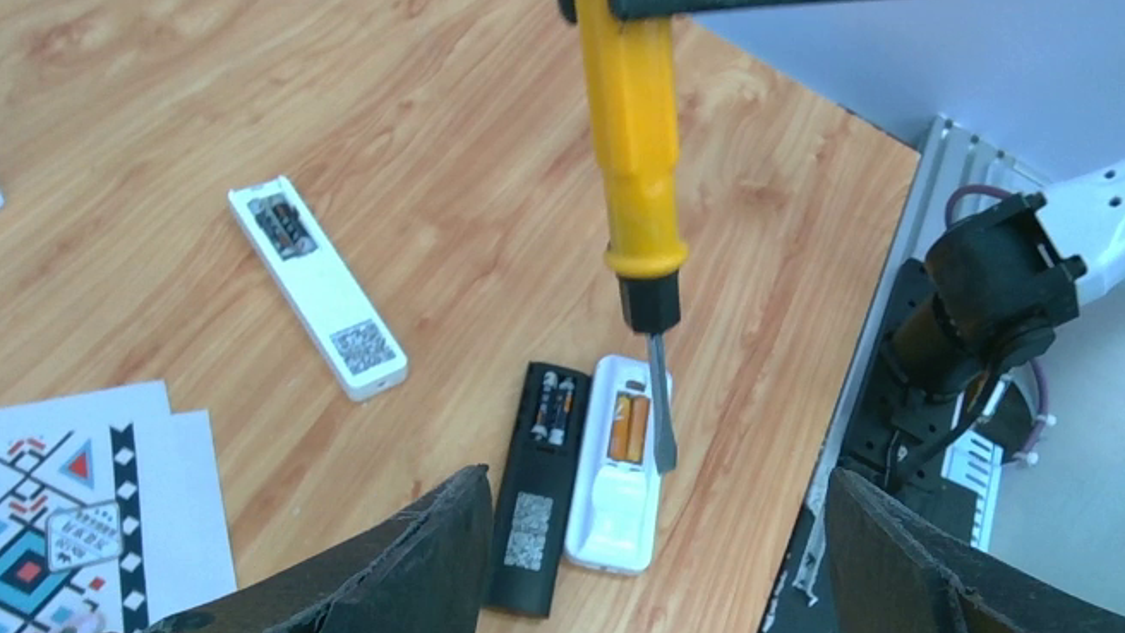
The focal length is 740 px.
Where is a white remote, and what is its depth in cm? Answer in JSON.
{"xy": [340, 319], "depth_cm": 41.1}
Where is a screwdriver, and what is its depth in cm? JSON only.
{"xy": [623, 45], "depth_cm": 13.3}
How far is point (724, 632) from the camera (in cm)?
41.9
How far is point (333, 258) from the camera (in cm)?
42.8
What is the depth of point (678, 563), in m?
0.43
